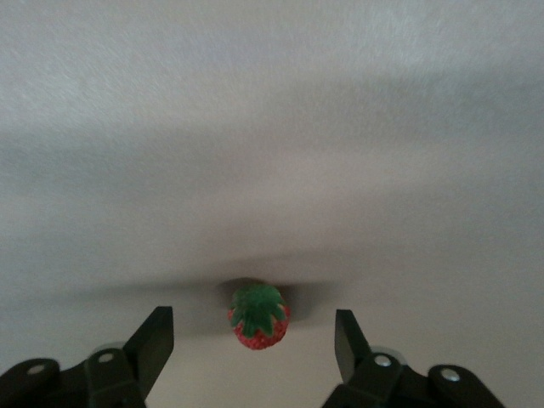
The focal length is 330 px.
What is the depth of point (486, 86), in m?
0.146
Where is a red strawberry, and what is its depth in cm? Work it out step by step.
Location: (259, 314)
Edges: (242, 288), (275, 343)
Size in the image = √((275 - 242)² + (343 - 288)²) = 64 px
Actual size ≈ 3.1 cm
Depth = focal length · actual size / size in the image = 330 · 3.1 / 64 = 16.0 cm
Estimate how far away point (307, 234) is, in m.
0.168
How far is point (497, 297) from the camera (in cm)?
18.1
